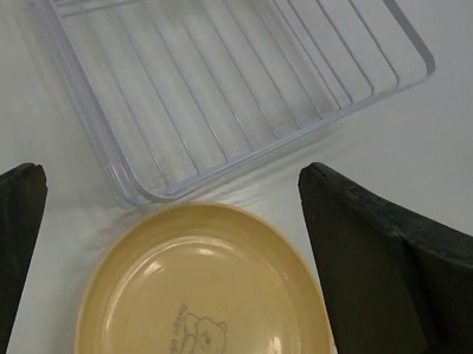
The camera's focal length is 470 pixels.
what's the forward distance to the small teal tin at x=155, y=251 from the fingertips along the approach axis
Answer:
I can't spot any small teal tin.
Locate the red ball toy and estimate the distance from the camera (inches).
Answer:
I can't answer that: there isn't a red ball toy in the photo.
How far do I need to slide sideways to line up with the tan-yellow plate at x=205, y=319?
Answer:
I'd say 0.7 inches to the right.
